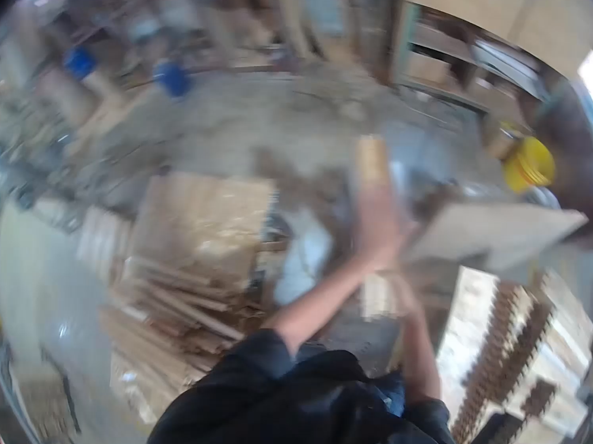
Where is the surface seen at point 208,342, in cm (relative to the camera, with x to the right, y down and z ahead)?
(-27.0, 36.3, 64.0)

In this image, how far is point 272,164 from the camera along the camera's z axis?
1.608 metres

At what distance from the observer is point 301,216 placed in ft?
5.069

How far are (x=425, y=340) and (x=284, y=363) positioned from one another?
0.332m

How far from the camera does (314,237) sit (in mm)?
1514

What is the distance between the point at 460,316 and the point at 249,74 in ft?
6.086

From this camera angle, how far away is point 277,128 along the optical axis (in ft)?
5.455

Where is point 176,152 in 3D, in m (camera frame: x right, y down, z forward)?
(-0.900, -0.532, 1.624)

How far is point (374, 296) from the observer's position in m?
0.512

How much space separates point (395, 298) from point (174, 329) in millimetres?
656

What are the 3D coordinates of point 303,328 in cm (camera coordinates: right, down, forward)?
(1.2, 18.6, 39.6)

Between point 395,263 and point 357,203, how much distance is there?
168 mm

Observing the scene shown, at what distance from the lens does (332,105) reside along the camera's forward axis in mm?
1664

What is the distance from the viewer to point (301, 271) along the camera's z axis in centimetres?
138.9

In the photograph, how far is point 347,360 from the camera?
58.5 cm

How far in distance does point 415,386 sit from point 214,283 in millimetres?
644

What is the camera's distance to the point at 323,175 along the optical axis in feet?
5.398
